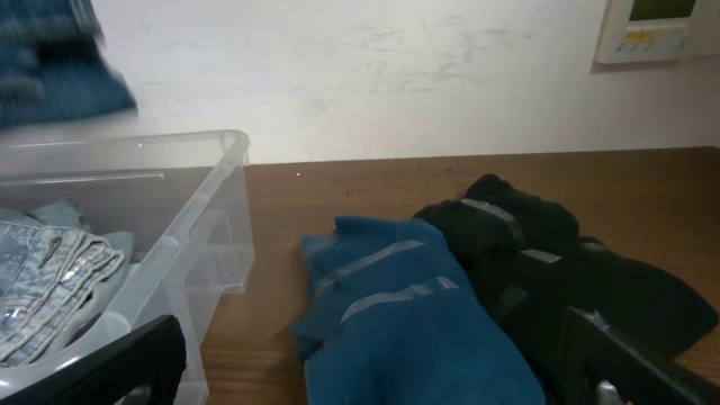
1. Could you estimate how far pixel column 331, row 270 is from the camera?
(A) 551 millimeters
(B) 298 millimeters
B
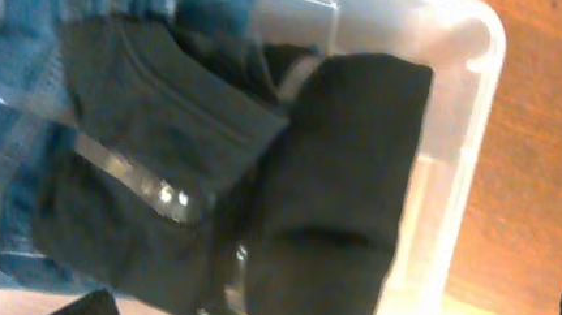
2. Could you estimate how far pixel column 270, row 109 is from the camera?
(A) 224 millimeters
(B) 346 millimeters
A
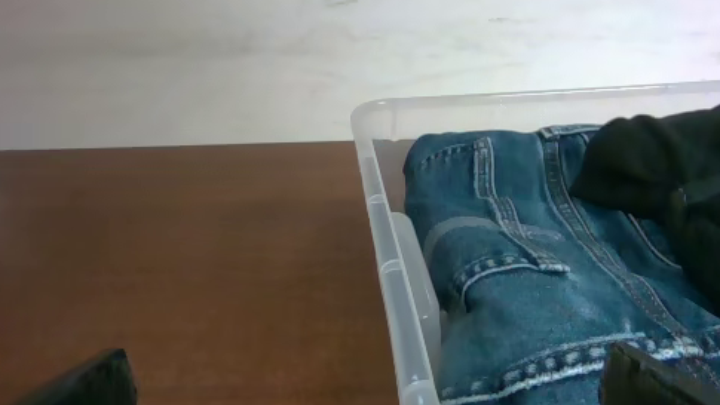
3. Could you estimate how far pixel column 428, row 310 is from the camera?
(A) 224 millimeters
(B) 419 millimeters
A
